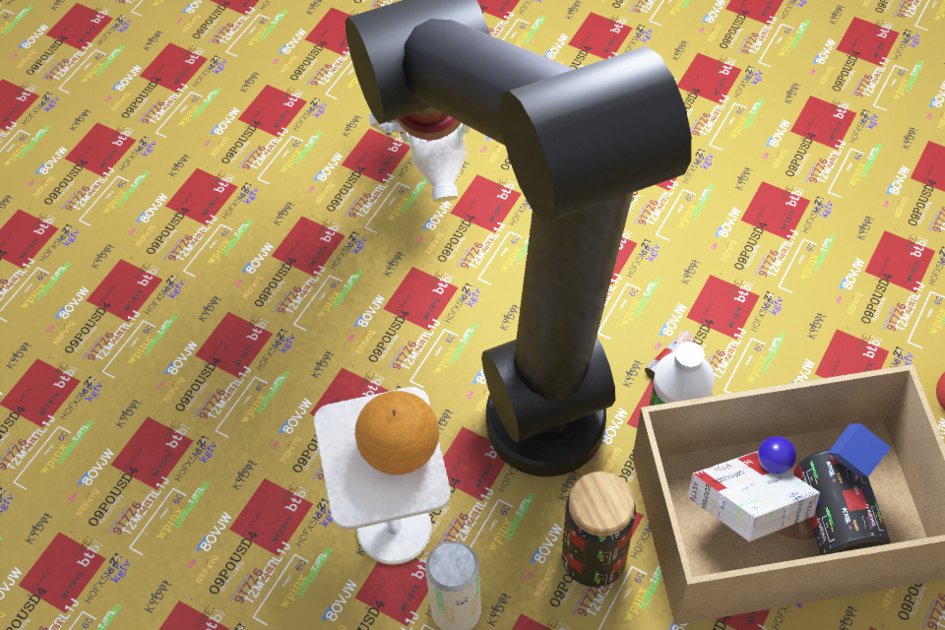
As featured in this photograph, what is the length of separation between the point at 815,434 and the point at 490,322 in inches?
15.85

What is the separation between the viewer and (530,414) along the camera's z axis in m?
1.412

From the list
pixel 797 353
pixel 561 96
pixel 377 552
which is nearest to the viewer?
pixel 561 96

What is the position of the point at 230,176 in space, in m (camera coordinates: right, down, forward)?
(-0.316, -0.181, 1.758)

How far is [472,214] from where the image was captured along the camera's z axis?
1.716 metres

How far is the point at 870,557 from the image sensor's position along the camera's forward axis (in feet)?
4.413

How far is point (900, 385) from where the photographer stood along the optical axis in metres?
1.472

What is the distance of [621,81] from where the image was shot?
991 millimetres

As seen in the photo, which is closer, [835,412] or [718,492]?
[718,492]

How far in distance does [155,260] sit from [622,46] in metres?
0.701

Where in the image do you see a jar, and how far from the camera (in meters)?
(598, 529), 1.321 meters

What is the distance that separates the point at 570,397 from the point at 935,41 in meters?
0.832

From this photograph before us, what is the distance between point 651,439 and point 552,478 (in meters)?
0.156

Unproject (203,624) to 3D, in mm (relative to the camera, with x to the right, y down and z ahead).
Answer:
(-288, 331, 1436)

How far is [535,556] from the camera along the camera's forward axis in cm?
146.8

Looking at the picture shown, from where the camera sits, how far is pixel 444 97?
115.9 centimetres

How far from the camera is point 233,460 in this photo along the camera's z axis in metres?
1.539

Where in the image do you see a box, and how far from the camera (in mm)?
(752,496), 1391 mm

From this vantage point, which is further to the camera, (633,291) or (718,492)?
(633,291)
